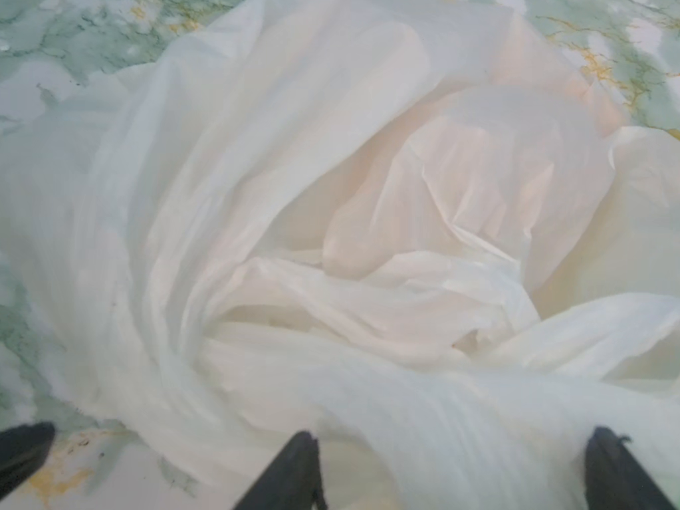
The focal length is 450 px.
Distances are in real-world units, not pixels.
Kindly provide the distance between the point at (278, 20) and the point at (399, 154). Answer: around 0.070 meters
Kindly provide the distance between the point at (485, 412) and the point at (310, 422). Answer: around 0.039 meters
Kindly provide the distance between the point at (436, 283) and the point at (512, 195). Answer: around 0.037 meters
Which is further off, the point at (399, 154) or the point at (98, 18)? Answer: the point at (98, 18)
0.07 meters: is the point at (310, 422) farther than that from the camera? Answer: yes
